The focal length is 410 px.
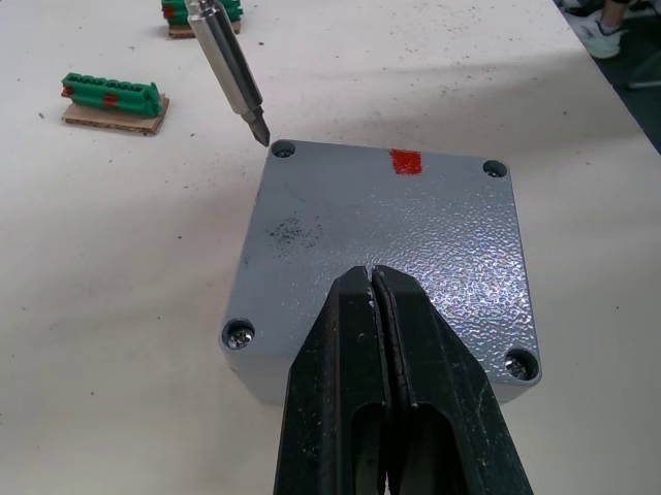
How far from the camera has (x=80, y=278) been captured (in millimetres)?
169

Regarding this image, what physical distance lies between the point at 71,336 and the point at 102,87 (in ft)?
0.419

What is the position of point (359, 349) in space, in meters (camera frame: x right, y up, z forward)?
(0.005, -0.017, 0.066)

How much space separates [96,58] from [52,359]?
0.190 m

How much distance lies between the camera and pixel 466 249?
110 millimetres

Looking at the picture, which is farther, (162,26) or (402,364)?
(162,26)

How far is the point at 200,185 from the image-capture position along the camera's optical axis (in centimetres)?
19.6

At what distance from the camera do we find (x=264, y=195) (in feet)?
0.400

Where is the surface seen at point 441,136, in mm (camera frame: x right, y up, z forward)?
(60, 58, 217)

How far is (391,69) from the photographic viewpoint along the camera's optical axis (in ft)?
0.815

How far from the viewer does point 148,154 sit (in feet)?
0.680

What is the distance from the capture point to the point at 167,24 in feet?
0.885

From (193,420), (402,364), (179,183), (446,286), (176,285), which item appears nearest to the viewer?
(402,364)

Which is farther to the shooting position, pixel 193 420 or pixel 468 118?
pixel 468 118

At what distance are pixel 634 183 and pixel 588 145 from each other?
0.030m

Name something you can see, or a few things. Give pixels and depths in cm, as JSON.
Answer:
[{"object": "lid", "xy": [392, 236], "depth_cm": 11.2}]

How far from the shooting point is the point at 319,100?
0.758ft

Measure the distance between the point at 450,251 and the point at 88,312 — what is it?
0.462ft
